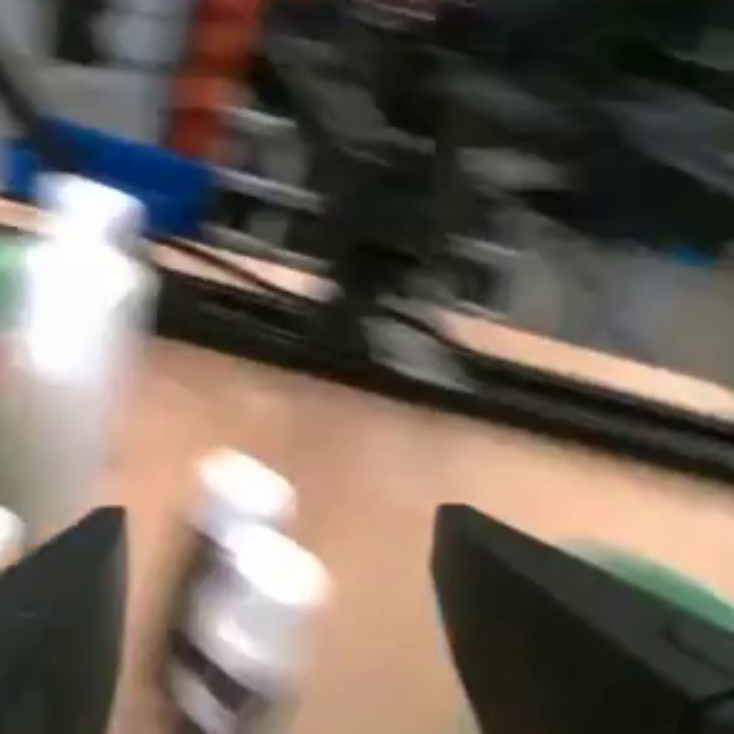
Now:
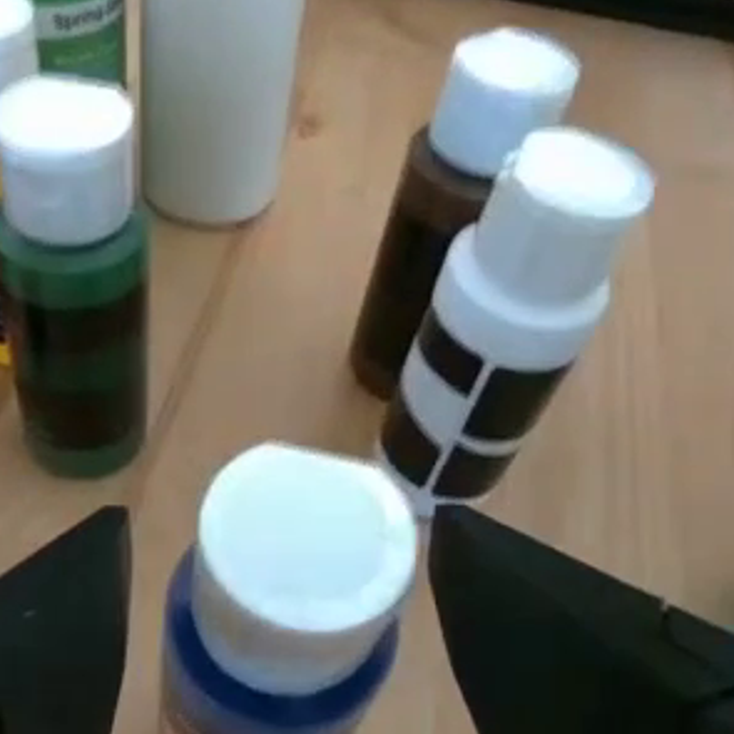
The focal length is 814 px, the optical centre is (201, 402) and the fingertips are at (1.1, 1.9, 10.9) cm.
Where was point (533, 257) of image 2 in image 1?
[260, 616]
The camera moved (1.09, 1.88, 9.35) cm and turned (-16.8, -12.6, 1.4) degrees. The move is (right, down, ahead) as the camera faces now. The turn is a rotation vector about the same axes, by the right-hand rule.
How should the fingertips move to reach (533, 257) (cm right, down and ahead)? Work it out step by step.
Match in image 1: (260, 616)
Lens distortion: small
Without the rotation = (260, 616) rotated by (16.8, 12.6, -1.4) degrees = (444, 372)
Disparity in y = 372 - 257 = 115 px
Pixels from centre = 372 - 402 = -30 px
Depth = (focal length × move down - pixels from centre × move ahead) / disparity = (814 × 1.88 - (-30) × 9.35) / 115 = (1530.32 - (-280.5)) / 115 = 1810.82 / 115 = 15.7 cm
Right of the camera = (x - centre x) × depth / focal length = (533 - 201) × 15.7 / 814 = 6.4 cm
Down from the camera = (y - centre y) × depth / focal length = (257 - 402) × 15.7 / 814 = -2.8 cm
Offset = (right, down, depth) - fingertips = (6.4, -2.8, 15.7) - (1.1, 1.9, 10.9) = (5.3, -4.7, 4.8) cm
Is that point where the fingertips would close? no
